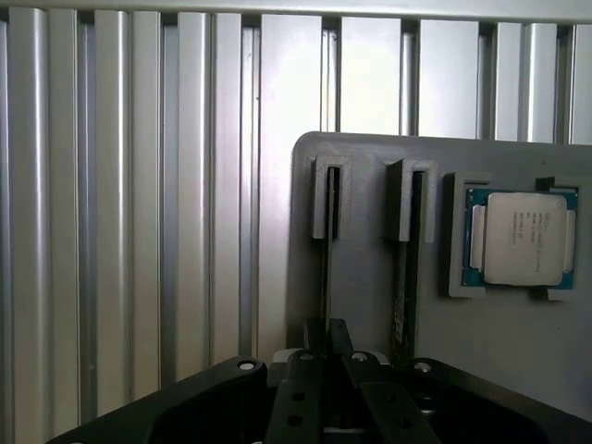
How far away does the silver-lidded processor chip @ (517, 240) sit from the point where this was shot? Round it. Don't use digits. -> Six inches
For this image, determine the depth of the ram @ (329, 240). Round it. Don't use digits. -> Six inches
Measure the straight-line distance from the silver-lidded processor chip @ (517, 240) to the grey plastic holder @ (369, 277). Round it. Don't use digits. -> Three inches
